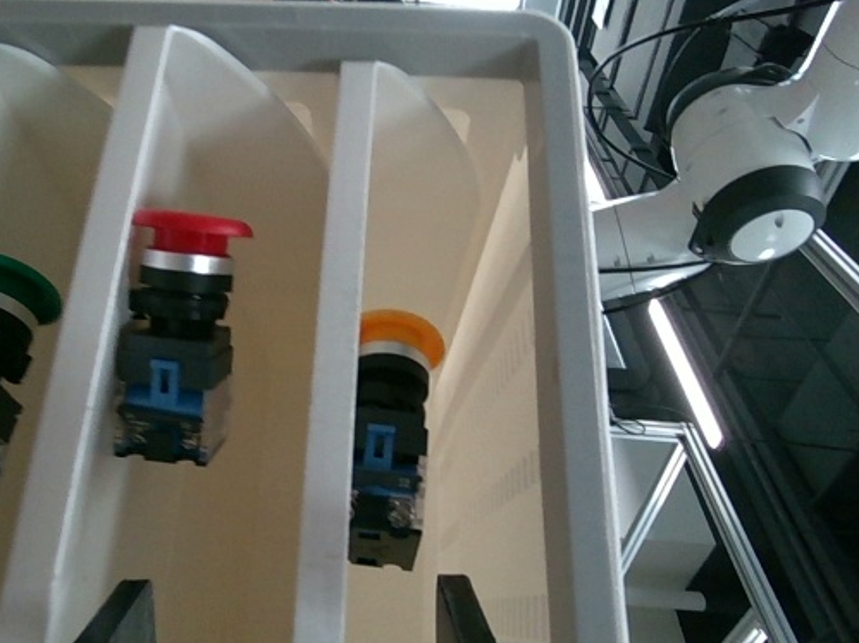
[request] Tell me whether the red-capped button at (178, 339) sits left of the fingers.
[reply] yes
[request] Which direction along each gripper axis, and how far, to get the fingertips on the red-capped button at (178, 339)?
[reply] 3.9 centimeters left / 6.3 centimeters up / 4.3 centimeters forward
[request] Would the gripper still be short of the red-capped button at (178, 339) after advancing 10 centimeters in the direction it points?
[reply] no
